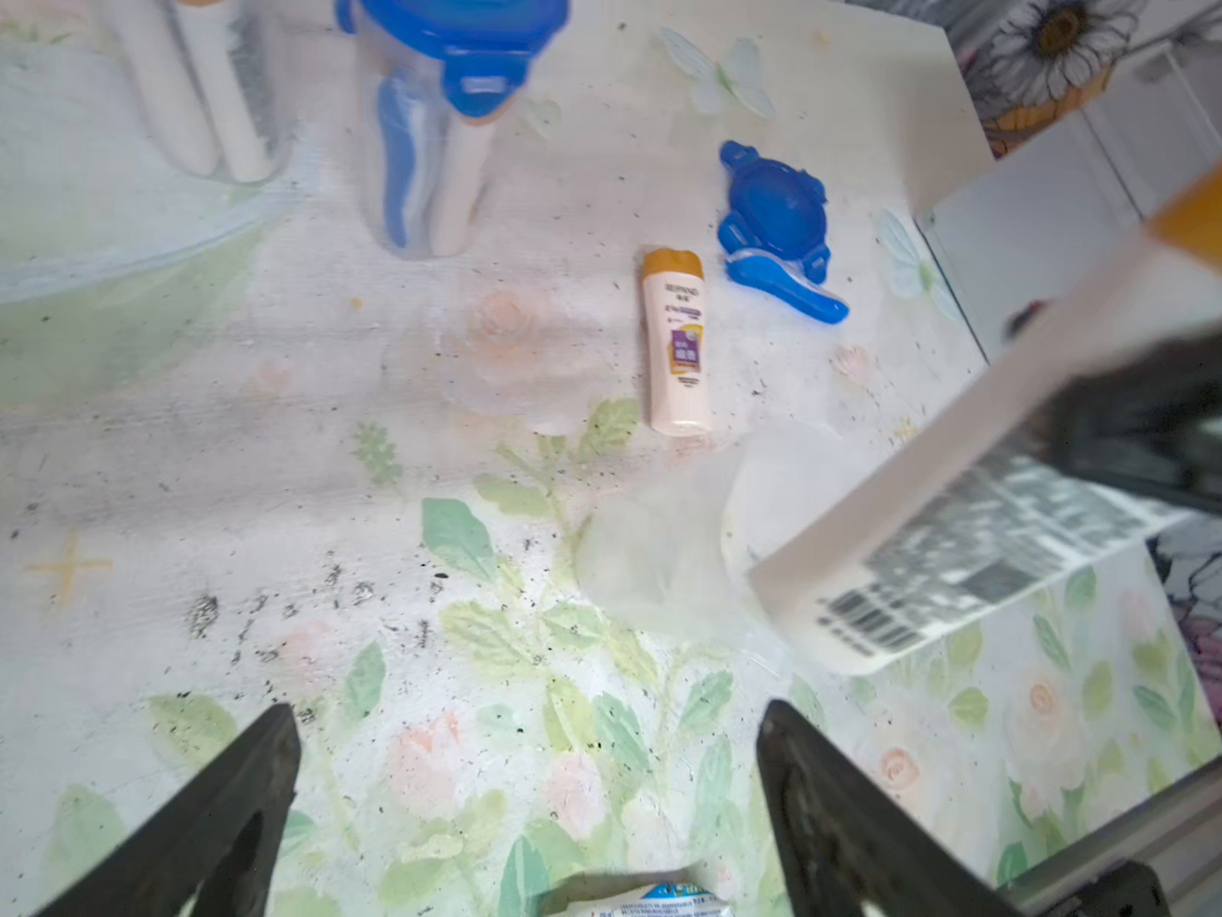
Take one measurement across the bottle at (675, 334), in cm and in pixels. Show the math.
Real size ≈ 12.2 cm
Endpoints: (672, 250), (680, 436)
Apparent size = √((680 - 672)² + (436 - 250)²) = 186 px
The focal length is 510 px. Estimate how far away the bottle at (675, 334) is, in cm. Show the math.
Distance = focal length × real size / apparent size = 510 × 12.2 / 186 = 33.5 cm
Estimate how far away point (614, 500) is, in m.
0.315
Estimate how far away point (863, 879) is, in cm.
6.9
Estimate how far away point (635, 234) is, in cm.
37.2
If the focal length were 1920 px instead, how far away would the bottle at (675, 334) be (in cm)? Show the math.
Distance = focal length × real size / apparent size = 1920 × 12.2 / 186 = 125.9 cm
